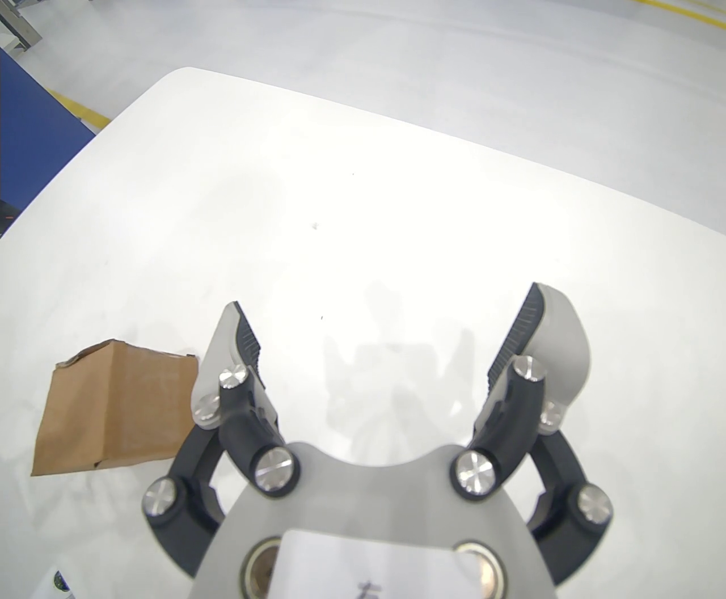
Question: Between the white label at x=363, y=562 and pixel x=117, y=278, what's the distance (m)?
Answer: about 0.415 m

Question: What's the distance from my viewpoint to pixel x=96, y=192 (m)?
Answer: about 0.390 m

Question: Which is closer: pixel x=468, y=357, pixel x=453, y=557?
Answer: pixel x=453, y=557

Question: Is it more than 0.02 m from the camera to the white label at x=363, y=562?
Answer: yes

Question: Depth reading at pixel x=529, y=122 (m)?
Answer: about 1.198 m

